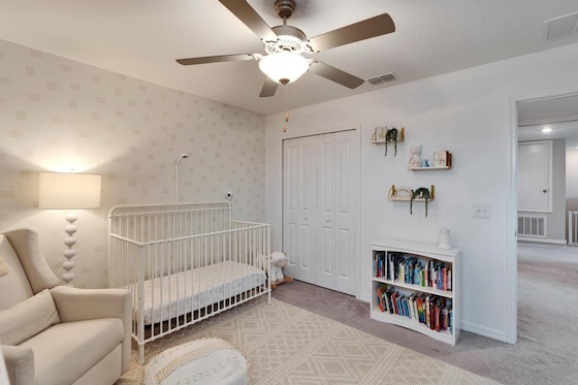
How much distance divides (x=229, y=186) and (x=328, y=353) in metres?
2.37

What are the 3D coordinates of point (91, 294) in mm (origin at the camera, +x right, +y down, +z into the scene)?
(-1330, 686, 1973)

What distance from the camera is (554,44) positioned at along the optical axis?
2.06 meters

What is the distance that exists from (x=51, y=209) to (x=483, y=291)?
3638 mm

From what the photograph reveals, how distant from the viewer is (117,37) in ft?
6.91

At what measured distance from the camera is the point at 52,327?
6.12 feet

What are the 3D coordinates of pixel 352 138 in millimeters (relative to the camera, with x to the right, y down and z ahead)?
(784, -663, 3396)

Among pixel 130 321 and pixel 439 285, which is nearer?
pixel 130 321

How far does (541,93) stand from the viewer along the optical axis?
2.19 metres

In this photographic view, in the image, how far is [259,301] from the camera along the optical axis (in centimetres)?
324

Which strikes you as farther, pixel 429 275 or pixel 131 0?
pixel 429 275

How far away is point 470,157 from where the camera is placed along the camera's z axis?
8.35 ft

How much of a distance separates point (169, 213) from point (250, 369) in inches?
72.6

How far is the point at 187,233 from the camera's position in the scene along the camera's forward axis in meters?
3.38

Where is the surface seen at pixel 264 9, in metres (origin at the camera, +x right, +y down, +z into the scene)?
(-0.15, -1.13, 1.71)

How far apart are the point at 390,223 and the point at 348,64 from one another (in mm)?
1708

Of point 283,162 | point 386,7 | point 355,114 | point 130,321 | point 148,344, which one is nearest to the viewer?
point 386,7

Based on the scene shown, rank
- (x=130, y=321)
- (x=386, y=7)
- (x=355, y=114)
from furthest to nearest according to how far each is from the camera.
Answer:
(x=355, y=114)
(x=130, y=321)
(x=386, y=7)

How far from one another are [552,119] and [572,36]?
273cm

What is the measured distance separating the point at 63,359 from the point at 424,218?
293cm

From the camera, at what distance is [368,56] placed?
2285 millimetres

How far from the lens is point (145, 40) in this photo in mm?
2134

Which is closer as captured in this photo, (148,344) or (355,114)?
(148,344)
